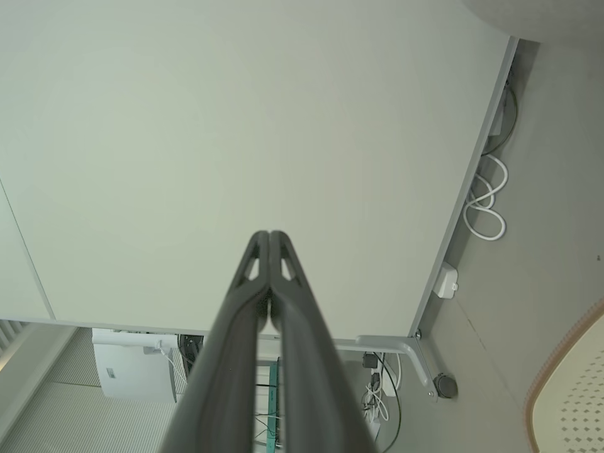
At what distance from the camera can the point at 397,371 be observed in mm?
1308

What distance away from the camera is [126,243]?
79.8 centimetres

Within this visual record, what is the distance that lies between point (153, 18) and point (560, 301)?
92.7cm

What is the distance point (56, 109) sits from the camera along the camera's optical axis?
61.2 centimetres

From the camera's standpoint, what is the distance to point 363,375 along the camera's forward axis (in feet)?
5.537

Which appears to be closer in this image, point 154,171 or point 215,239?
point 154,171

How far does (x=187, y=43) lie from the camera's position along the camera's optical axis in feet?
1.900

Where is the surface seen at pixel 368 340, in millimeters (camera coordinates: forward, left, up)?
(1033, -215, -373)

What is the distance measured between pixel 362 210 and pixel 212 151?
392mm

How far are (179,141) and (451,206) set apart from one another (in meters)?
0.677

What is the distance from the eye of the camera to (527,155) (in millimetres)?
677

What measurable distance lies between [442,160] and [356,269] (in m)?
0.356

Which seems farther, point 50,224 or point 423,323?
point 423,323

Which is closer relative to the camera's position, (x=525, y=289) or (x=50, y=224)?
(x=525, y=289)

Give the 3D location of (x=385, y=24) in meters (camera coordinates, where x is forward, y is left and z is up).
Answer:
(0.592, -0.159, 0.387)

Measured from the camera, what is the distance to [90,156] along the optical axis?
0.671m

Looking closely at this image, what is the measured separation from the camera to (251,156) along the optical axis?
0.705 m
